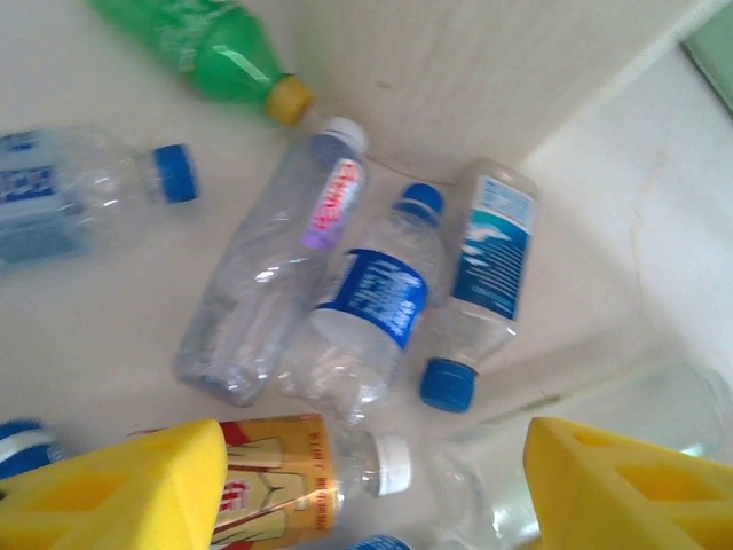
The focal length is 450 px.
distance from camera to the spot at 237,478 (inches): 7.5
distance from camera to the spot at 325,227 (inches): 9.8
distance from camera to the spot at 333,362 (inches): 8.8
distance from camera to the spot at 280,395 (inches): 8.9
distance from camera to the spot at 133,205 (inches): 9.5
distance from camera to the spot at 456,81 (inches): 9.3
